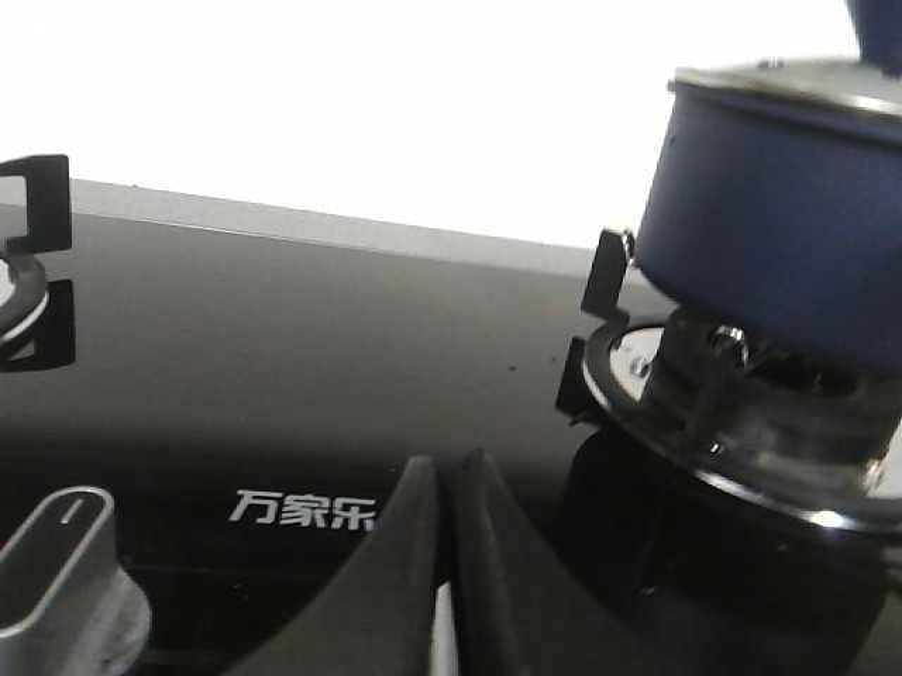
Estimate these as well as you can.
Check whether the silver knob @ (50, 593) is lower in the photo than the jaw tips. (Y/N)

Y

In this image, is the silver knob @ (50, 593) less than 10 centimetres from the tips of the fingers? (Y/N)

Y

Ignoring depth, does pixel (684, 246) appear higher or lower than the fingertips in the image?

higher

